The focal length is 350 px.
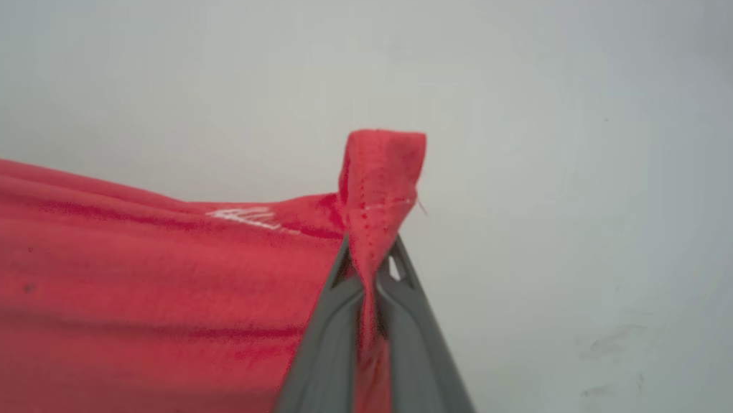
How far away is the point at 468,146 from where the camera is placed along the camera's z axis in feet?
1.28

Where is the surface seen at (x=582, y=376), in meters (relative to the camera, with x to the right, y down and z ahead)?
(0.302, 0.237, 0.472)

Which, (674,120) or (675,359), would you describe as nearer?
(674,120)

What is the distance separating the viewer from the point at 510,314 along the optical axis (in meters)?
0.45

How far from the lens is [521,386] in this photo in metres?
0.49

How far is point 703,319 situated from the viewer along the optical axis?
0.43 meters

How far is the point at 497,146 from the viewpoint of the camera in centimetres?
38.6

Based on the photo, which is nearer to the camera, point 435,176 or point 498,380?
point 435,176

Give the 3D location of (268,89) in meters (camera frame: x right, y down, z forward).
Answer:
(-0.113, -0.134, 0.407)

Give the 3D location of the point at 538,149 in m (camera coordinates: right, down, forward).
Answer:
(0.187, -0.062, 0.382)

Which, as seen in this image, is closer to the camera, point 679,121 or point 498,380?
point 679,121

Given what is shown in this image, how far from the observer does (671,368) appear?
0.46m

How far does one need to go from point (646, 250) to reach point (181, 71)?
0.58m

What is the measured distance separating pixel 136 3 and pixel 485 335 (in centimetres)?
58.1

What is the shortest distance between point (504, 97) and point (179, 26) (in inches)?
14.60

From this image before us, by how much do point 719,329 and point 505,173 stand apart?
368 mm

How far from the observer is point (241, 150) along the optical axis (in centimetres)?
40.8

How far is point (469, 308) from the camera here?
1.466 ft

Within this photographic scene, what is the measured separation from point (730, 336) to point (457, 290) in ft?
1.22

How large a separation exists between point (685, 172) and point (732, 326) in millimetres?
235

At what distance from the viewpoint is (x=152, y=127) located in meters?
0.41
